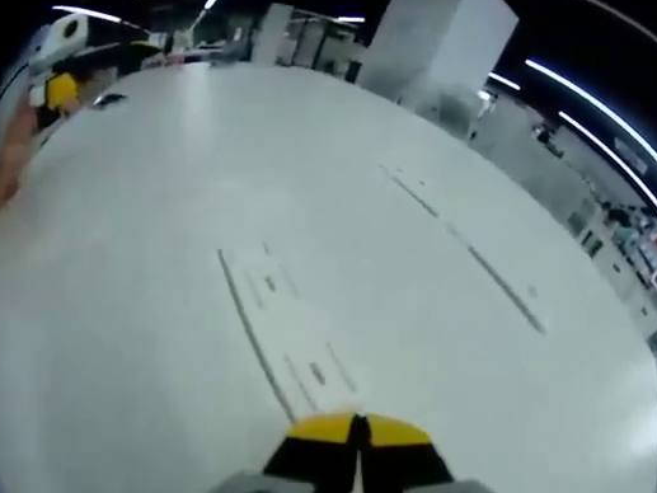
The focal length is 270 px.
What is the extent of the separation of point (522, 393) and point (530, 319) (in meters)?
0.093

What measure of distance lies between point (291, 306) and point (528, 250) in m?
0.352

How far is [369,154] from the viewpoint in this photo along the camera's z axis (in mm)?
374

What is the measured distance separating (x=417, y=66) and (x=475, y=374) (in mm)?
3506

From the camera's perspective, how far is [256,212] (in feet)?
0.675

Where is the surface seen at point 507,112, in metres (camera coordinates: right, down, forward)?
(1.647, -1.387, 1.925)

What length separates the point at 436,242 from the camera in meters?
0.244

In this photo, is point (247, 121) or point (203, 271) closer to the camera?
point (203, 271)

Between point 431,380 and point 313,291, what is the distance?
3.50 inches

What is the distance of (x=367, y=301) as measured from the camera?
0.166 meters

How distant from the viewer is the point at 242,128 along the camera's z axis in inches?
13.49

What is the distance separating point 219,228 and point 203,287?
0.055 m

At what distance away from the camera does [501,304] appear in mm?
202

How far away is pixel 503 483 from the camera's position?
0.268 ft

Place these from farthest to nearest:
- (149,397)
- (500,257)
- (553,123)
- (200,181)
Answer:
(553,123)
(500,257)
(200,181)
(149,397)

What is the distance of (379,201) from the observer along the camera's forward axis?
270mm

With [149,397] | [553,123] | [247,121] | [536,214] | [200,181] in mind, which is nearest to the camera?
[149,397]

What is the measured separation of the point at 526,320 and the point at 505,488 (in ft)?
0.532

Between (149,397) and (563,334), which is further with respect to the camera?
(563,334)

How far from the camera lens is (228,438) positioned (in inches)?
3.43

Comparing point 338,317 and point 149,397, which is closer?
point 149,397

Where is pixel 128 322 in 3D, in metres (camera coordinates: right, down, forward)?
(-0.111, 0.035, 0.113)

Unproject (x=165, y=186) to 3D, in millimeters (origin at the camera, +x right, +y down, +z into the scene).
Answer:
(-148, -60, 208)
